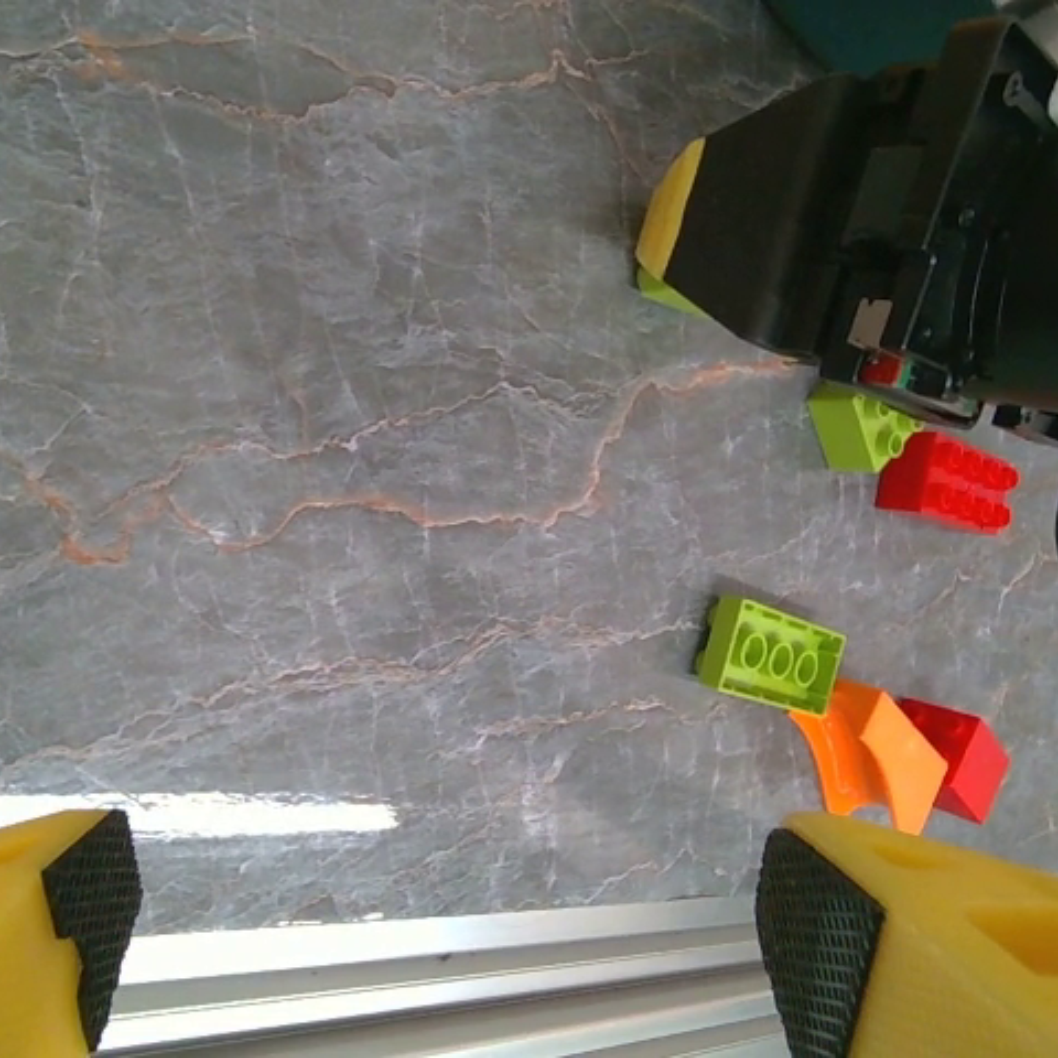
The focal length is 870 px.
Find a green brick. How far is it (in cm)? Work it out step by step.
Pixel: (763, 655)
Opposite edges: (758, 701), (782, 614)
Size in pixels = √((782 − 758)² + (701 − 614)²) = 90 px
True size ≈ 3.1 cm
Distance from the camera = focal length × true size ÷ size in pixels = 870 × 3.1 ÷ 90 = 30.0 cm
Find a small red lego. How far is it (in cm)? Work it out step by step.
Pixel: (959, 737)
Opposite edges: (944, 706), (985, 817)
Size in pixels = √((985 − 944)² + (817 − 706)²) = 118 px
True size ≈ 4.9 cm
Distance from the camera = focal length × true size ÷ size in pixels = 870 × 4.9 ÷ 118 = 36.1 cm
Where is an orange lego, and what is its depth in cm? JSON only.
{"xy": [876, 759], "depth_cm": 30.8}
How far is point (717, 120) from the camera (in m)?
0.272
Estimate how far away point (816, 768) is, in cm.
34.0
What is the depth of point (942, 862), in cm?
7.7
